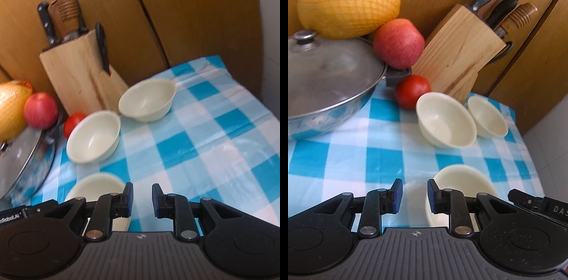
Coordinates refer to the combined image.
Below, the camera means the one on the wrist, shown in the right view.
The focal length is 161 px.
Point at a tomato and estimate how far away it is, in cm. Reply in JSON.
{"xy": [412, 90], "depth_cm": 26.7}
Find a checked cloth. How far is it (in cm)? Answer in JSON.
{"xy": [309, 159], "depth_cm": 18.6}
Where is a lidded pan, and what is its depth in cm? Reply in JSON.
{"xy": [309, 86], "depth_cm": 14.2}
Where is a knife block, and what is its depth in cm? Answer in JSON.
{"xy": [459, 54], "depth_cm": 25.4}
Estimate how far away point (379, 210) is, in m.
0.077
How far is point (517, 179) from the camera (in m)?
0.312
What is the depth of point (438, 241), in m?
0.054
